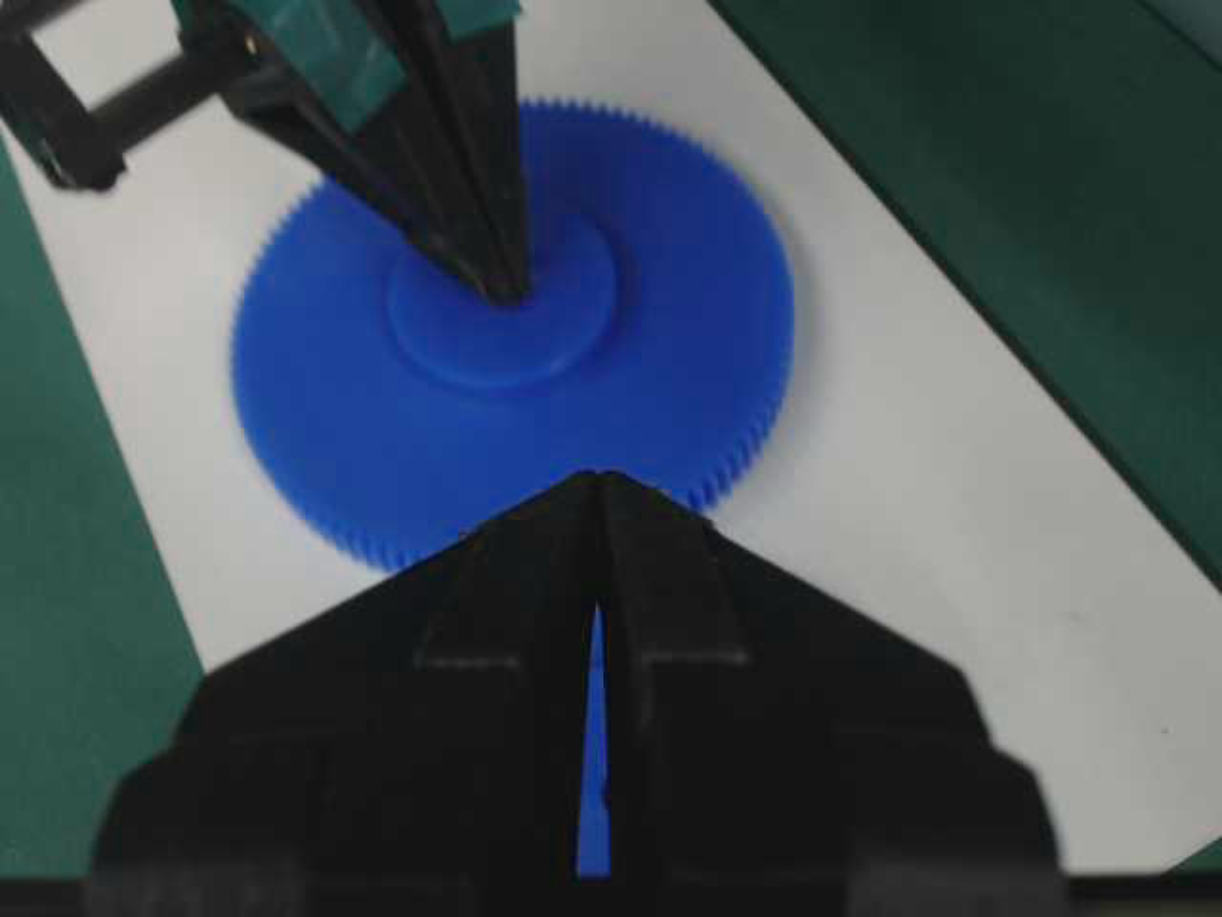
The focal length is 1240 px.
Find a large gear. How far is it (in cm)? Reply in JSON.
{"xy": [409, 405], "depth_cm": 32.9}
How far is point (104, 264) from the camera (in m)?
0.389
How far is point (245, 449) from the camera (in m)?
0.349
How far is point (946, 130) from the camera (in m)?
0.380
